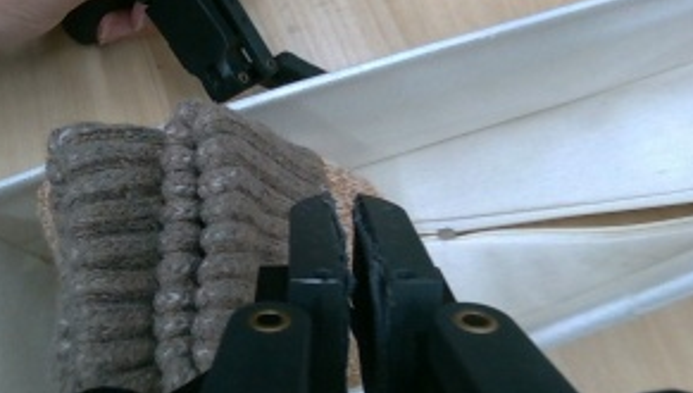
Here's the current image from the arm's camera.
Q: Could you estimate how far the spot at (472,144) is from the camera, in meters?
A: 0.280
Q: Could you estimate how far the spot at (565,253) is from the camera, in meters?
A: 0.261
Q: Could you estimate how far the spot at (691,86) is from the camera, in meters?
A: 0.302
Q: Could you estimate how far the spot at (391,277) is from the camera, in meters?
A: 0.077
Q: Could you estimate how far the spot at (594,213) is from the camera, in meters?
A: 0.271
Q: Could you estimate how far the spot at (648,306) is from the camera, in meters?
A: 0.167
